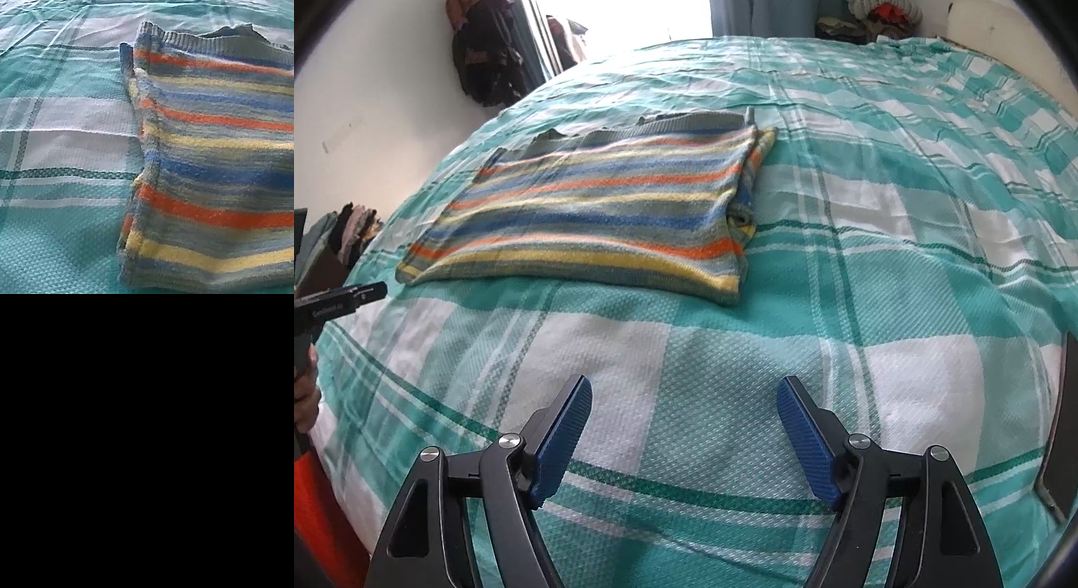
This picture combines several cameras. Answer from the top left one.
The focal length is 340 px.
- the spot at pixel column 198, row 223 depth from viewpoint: 16.6 cm
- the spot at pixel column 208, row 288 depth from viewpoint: 14.0 cm
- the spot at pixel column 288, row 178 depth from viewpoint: 19.1 cm
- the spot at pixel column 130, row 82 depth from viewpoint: 26.7 cm
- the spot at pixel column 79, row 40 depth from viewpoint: 33.5 cm
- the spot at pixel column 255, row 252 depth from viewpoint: 15.6 cm
